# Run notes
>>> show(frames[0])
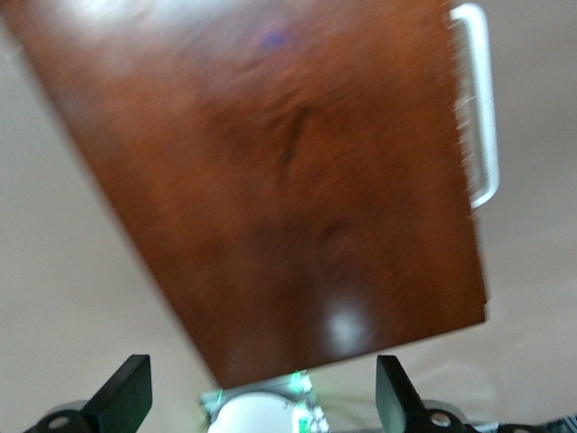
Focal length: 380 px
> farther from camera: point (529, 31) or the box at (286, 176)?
Point (529, 31).
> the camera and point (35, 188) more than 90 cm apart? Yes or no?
No.
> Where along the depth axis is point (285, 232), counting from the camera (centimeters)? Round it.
Approximately 29 cm.
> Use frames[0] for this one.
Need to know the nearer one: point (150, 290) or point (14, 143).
Point (14, 143).
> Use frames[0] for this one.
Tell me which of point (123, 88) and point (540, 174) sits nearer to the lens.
Point (123, 88).
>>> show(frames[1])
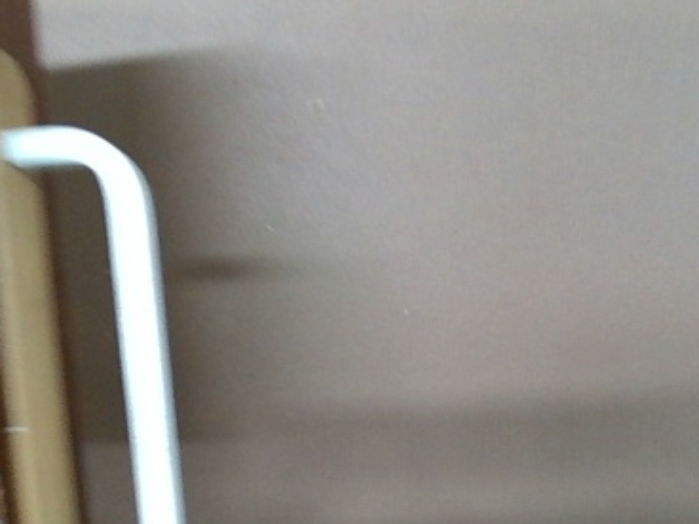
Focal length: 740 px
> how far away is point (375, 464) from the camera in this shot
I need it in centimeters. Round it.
Approximately 32 cm.
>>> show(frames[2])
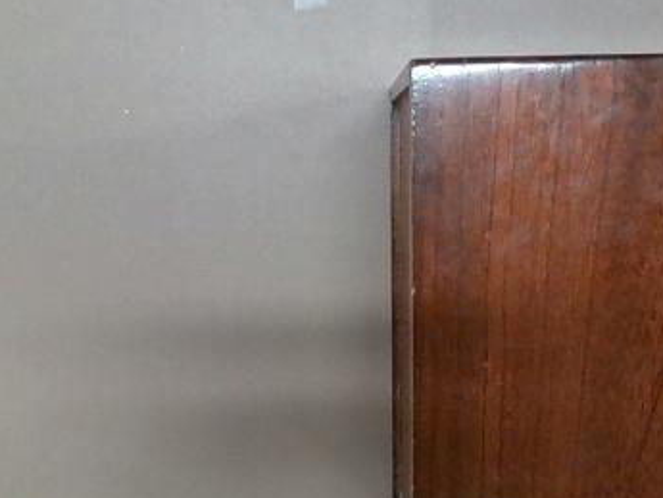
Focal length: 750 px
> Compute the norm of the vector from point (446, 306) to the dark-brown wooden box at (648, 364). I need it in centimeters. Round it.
Approximately 11 cm.
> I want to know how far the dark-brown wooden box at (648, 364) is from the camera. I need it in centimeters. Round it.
Approximately 38 cm.
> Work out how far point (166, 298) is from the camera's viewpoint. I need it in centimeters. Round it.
Approximately 59 cm.
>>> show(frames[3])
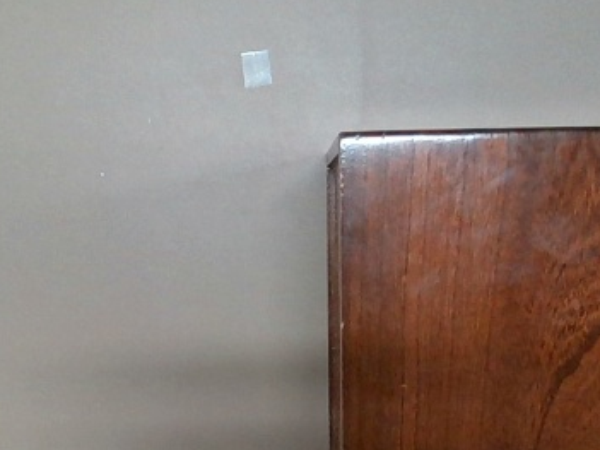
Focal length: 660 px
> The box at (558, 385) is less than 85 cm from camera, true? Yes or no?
Yes.
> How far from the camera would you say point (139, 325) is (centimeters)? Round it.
Approximately 61 cm.
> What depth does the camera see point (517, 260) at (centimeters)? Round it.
Approximately 39 cm.
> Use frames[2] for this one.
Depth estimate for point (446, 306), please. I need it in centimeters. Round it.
Approximately 37 cm.
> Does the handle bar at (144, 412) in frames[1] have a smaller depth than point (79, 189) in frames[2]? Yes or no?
Yes.
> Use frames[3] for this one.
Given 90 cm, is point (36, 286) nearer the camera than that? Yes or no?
Yes.
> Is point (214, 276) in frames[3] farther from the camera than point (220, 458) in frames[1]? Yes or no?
Yes.
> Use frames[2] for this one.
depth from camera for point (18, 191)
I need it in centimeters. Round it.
Approximately 58 cm.
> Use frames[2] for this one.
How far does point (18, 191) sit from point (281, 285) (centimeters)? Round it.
Approximately 22 cm.
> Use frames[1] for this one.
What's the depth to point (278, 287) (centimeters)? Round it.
Approximately 32 cm.
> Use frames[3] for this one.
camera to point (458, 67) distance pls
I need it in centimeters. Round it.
Approximately 60 cm.
